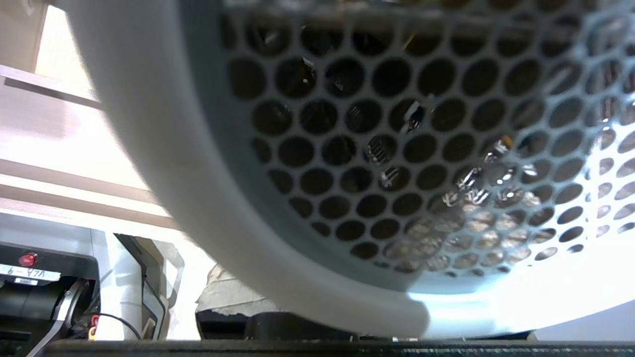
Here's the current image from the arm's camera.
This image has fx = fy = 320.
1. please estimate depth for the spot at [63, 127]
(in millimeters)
610 millimeters
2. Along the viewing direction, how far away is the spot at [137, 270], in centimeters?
74.4 centimeters
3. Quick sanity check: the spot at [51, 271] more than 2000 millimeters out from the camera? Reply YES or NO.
NO
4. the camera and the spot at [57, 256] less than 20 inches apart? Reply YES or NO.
NO
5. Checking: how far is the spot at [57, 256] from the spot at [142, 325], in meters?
0.255 meters
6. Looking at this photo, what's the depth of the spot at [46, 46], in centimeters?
59.6 centimeters
